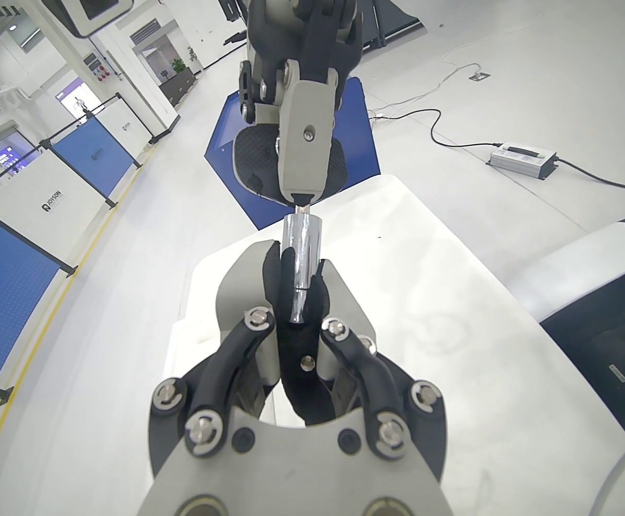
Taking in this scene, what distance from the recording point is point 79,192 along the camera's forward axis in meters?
3.25

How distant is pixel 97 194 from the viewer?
138.87 inches

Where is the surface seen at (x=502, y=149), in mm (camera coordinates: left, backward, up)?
(-998, -1312, 568)

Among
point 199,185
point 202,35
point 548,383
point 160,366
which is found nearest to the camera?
point 548,383

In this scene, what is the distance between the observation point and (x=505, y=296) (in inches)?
13.91

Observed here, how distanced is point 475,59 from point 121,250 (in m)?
3.95

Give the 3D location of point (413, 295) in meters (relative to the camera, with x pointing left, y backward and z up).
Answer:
(-0.163, -0.406, -0.060)

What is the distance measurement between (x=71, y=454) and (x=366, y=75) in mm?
4233

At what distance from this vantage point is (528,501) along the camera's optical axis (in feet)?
0.70

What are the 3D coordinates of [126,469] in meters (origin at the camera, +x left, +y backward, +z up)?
(0.842, -0.979, -0.960)

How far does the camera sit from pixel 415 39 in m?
3.20

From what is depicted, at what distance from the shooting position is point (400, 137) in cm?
188.0

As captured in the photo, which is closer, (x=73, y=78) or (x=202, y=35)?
(x=73, y=78)

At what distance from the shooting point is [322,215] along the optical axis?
62.9 cm

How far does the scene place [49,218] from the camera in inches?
108.85

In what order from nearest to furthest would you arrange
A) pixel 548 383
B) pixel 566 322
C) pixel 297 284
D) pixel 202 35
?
pixel 297 284, pixel 548 383, pixel 566 322, pixel 202 35

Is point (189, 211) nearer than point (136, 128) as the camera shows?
Yes

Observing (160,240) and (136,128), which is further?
(136,128)

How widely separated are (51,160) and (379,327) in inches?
183.90

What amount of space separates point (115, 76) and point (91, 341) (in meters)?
5.14

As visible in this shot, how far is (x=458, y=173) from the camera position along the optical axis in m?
1.42

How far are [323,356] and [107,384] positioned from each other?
191.8 centimetres

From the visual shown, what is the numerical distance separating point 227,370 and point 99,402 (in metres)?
1.90
